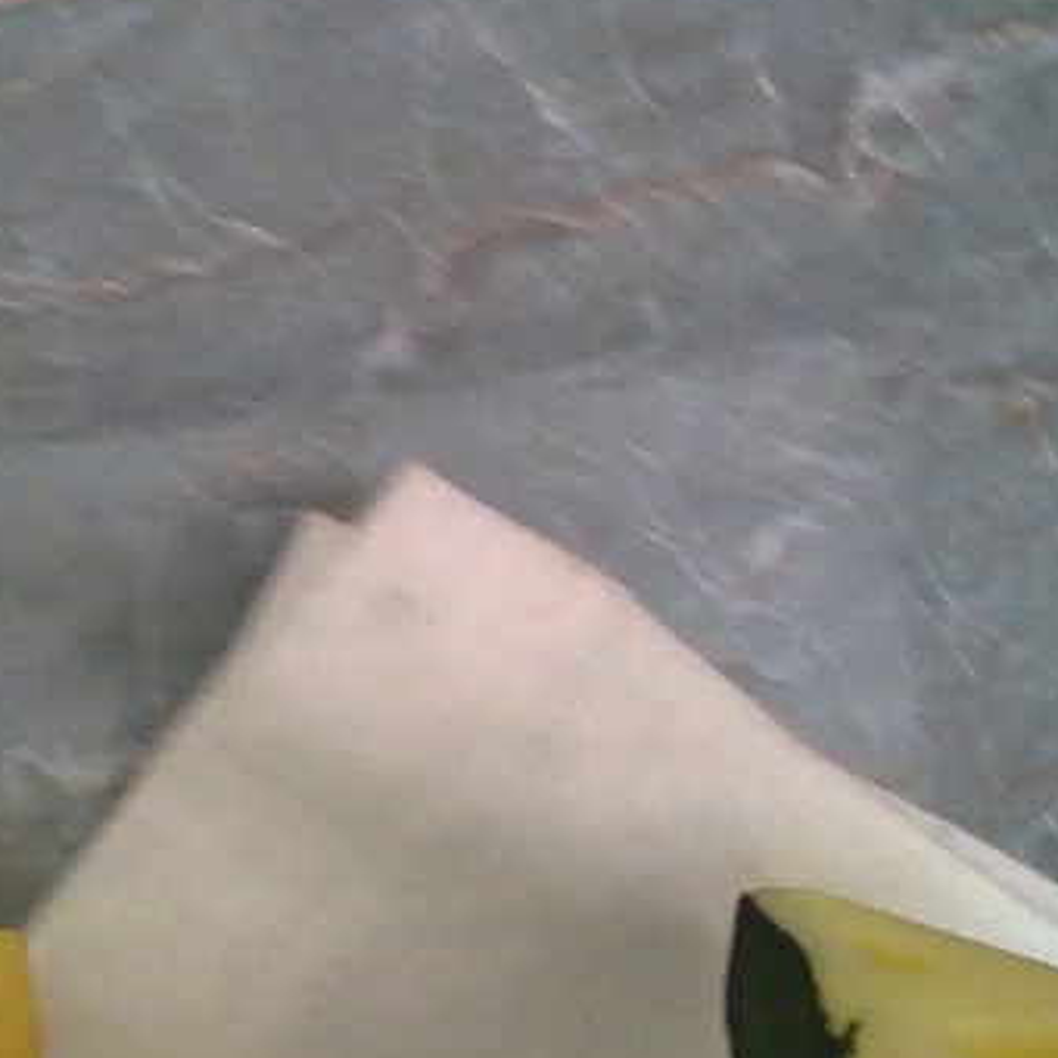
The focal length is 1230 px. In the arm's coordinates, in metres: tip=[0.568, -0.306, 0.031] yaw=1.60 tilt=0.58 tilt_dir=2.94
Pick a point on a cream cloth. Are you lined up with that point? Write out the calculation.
Cream cloth: at (381, 966)
Spot straight below the gripper: (363, 931)
Offset right in the picture ≈ 0.002 m
Offset up in the picture ≈ -0.003 m
Picture right, in the arm's axes = (cos(yaw), sin(yaw)) = (cos(1.60), sin(1.60)) = (-0.029, 1.000)
Picture up, in the arm's axes = (-sin(yaw), cos(yaw)) = (-1.000, -0.029)
Move = offset right × picture right + offset up × picture up = 0.002 × (-0.029, 1.000) + (-0.003) × (-1.000, -0.029) = (0.003, 0.002) m
Goal = tip + move = (0.568, -0.306) + (0.003, 0.002) = (0.571, -0.304) m
Distance to move = √(0.003² + 0.002²) = 0.004 m
Lined up (within 0.02 m)? 0.004 < 0.02, so yes
